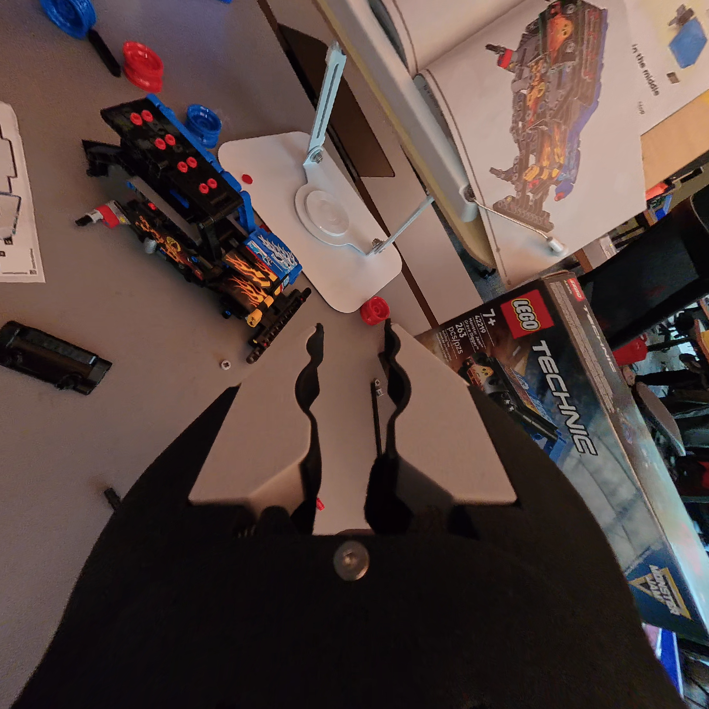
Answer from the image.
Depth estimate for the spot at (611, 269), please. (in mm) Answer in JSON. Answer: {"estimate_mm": 941}
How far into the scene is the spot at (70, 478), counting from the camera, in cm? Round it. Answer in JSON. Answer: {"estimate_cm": 18}
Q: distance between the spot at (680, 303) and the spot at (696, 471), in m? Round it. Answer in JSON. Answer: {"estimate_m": 2.33}
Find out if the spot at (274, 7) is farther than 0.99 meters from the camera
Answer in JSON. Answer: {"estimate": false}
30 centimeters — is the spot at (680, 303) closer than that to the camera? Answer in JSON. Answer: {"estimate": false}
